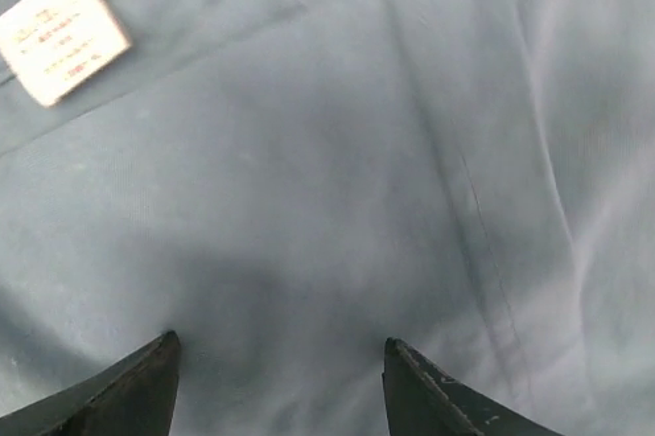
Q: How far away from the fingertips is the cloth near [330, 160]?
A: 2.1 inches.
